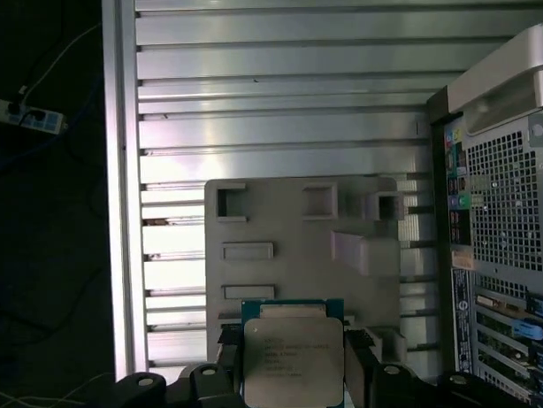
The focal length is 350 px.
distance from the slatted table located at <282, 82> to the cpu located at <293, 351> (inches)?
13
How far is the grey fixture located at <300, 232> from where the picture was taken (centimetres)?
39
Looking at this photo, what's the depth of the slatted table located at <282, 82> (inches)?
16
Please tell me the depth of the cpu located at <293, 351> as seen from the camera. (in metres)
0.14
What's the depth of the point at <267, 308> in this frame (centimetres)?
15
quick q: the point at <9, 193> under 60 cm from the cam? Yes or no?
No.
